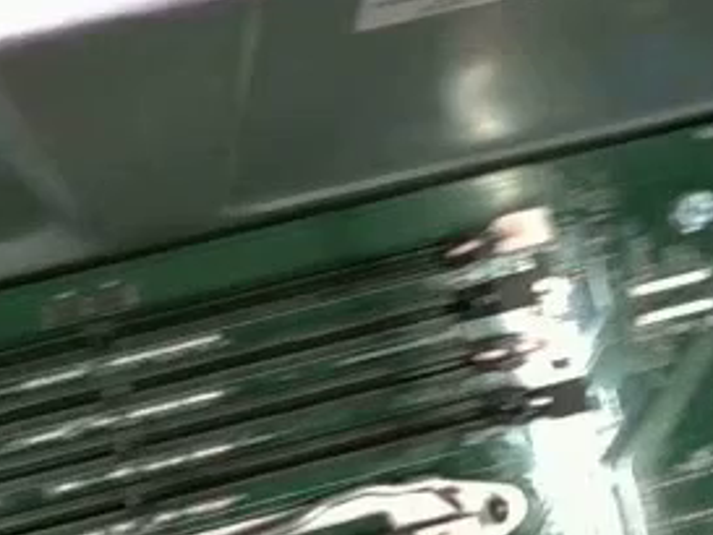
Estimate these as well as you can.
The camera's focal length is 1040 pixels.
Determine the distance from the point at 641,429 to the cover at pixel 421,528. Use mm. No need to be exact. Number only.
48
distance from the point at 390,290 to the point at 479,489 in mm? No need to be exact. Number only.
42
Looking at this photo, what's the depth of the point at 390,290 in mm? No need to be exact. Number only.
198
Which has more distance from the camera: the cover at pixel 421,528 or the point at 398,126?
cover at pixel 421,528
